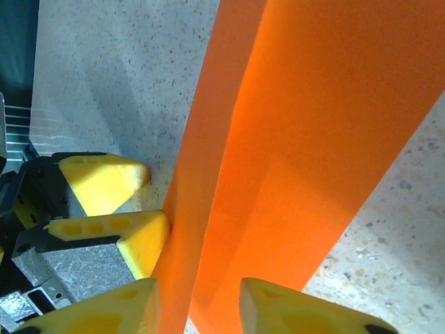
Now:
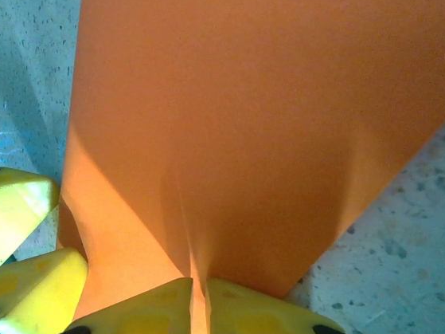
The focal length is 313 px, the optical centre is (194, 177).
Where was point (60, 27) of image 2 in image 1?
[170, 51]
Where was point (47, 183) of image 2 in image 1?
[142, 165]
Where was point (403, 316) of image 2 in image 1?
[408, 224]
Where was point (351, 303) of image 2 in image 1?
[378, 221]
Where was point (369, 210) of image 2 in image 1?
[391, 163]
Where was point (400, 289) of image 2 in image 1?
[407, 208]
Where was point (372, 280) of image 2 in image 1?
[391, 205]
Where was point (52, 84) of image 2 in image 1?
[156, 91]
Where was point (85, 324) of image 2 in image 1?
on the gripper
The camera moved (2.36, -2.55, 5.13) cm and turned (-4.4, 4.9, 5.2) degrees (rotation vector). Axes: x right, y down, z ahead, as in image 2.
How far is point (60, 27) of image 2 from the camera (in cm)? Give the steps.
Same point in image 1: (170, 51)
Lens distortion: small
Corrected for the turn = (170, 51) rotated by (4.4, -4.9, -5.2) degrees = (128, 25)
Disparity in x = 128 − 60 = 68 px
Pixels from centre = 128 − 194 = -66 px
Depth = (focal length × move right − pixels from centre × move ahead) ÷ disparity = (313 × 2.36 − (-66) × 5.13) ÷ 68 = (738.68 − (-338.58)) ÷ 68 = 1077.26 ÷ 68 = 15.8 cm
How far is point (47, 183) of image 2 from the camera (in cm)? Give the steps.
Same point in image 1: (142, 165)
Lens distortion: small
Corrected for the turn = (142, 165) rotated by (4.4, -4.9, -5.2) degrees = (112, 147)
Disparity in x = 112 − 47 = 65 px
Pixels from centre = 112 − 194 = -82 px
Depth = (focal length × move right − pixels from centre × move ahead) ÷ disparity = (313 × 2.36 − (-82) × 5.13) ÷ 65 = (738.68 − (-420.66)) ÷ 65 = 1159.34 ÷ 65 = 17.8 cm
